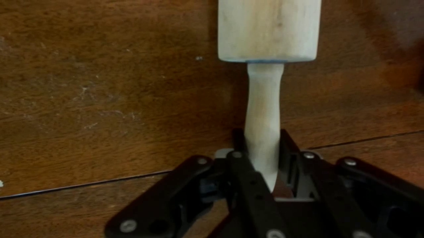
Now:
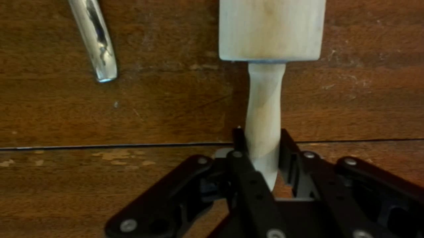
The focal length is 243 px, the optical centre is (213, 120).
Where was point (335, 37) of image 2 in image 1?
[82, 74]
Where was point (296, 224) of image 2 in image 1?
on the gripper
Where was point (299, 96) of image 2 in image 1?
[60, 140]
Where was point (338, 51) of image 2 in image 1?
[90, 87]
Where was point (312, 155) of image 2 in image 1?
on the gripper
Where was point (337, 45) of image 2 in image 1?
[87, 81]
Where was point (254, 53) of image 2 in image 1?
moved
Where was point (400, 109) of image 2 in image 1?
[186, 136]
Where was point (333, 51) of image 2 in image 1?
[84, 88]
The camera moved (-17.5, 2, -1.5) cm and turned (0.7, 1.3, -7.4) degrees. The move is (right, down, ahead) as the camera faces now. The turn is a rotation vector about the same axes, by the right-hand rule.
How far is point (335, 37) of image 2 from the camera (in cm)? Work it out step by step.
In image 1: (82, 74)
Lens distortion: small
With the camera's turn undone = (82, 74) rotated by (-0.7, -1.3, 7.4) degrees = (82, 60)
Parallax in x = 82 - 335 = -253 px
Pixels from centre = 82 - 213 = -131 px
Depth = (focal length × move right - pixels from centre × move ahead) / parallax = (243 × (-17.5) - (-131) × (-1.5)) / (-253) = (-4252.5 - 196.5) / (-253) = -4449 / (-253) = 17.6 cm
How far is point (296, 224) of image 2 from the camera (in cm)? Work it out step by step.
In image 1: it moves with the camera, so can't triangulate
Depth by eye ≈ 8.4 cm
